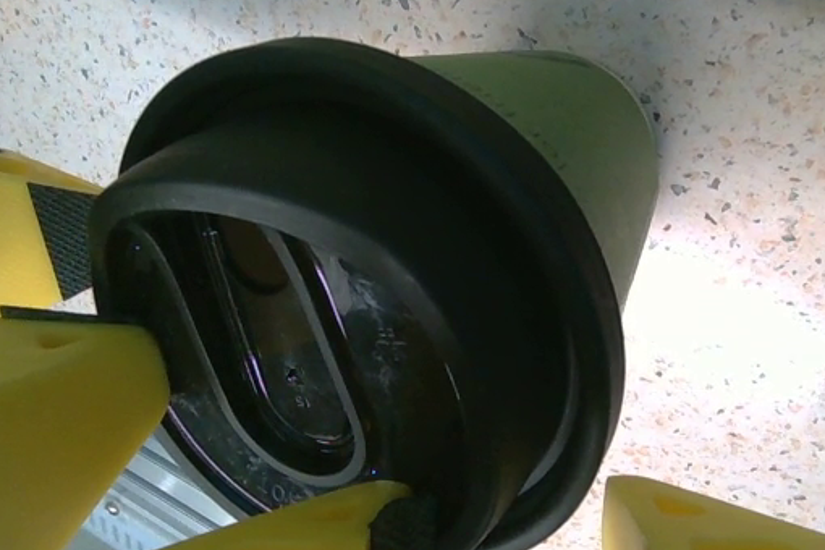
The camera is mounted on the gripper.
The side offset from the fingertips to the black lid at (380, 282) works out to 13 mm to the left.
